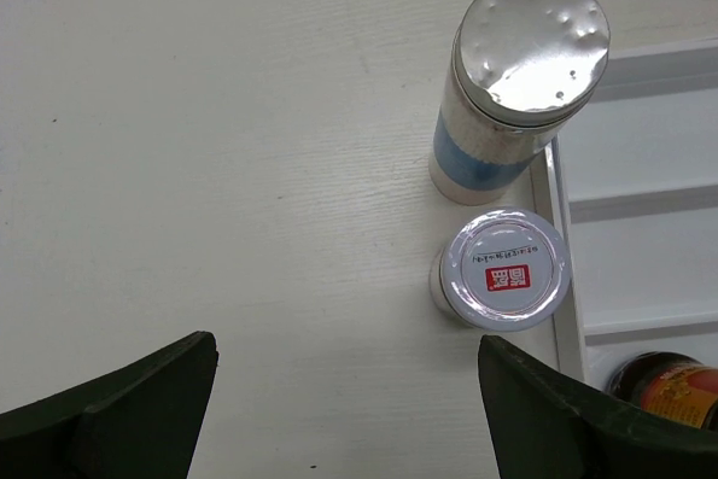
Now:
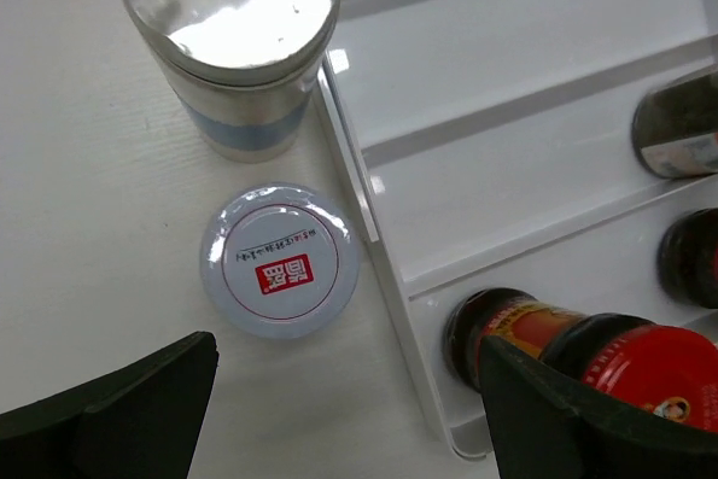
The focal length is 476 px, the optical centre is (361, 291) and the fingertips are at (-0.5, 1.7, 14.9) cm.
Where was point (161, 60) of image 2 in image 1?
[460, 104]
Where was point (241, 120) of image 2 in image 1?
[490, 157]
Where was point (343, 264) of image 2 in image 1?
[555, 280]
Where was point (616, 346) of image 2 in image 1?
out of view
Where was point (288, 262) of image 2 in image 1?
[512, 268]
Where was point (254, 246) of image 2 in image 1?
[487, 252]
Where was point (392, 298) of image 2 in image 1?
[566, 341]
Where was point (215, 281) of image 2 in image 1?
[453, 275]
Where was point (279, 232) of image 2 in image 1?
[509, 244]
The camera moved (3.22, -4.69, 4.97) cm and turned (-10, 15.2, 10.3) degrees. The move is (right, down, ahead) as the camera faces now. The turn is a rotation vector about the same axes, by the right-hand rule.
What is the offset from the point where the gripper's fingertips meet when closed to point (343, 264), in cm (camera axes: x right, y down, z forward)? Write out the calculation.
Same point in image 1: (555, 280)
Lens distortion: small
With the camera's turn undone = (555, 280) rotated by (10, -15.2, -10.3) degrees = (410, 177)
Disparity in y = 177 - 264 = -87 px
Pixels from centre = 177 - 291 = -114 px
Depth = (focal length · move down - pixels from centre · move ahead) / disparity = (476 · (-4.69) - (-114) · 4.97) / (-87) = (-2232.44 - (-566.58)) / (-87) = -1665.86 / (-87) = 19.1 cm
Right of the camera = (x - centre x) · depth / focal length = (343 - 361) · 19.1 / 476 = -0.7 cm
Down from the camera = (y - centre y) · depth / focal length = (264 - 291) · 19.1 / 476 = -1.1 cm
From the fingertips = (right, down, depth) - fingertips = (-0.7, -1.1, 19.1) - (-0.5, 1.7, 14.9) = (-0.2, -2.8, 4.2) cm
Is that point where the fingertips would close? no
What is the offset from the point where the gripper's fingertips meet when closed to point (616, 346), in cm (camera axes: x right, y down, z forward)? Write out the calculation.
Same point in image 1: out of view, so can't triangulate
Depth by eye ≈ 16.7 cm
Right of the camera = (x - centre x) · depth / focal length = (616 - 361) · 16.7 / 476 = 8.9 cm
Down from the camera = (y - centre y) · depth / focal length = (346 - 291) · 16.7 / 476 = 1.9 cm
From the fingertips = (right, down, depth) - fingertips = (8.9, 1.9, 16.7) - (-0.5, 1.7, 14.9) = (9.4, 0.2, 1.8) cm
Is that point where the fingertips would close? no
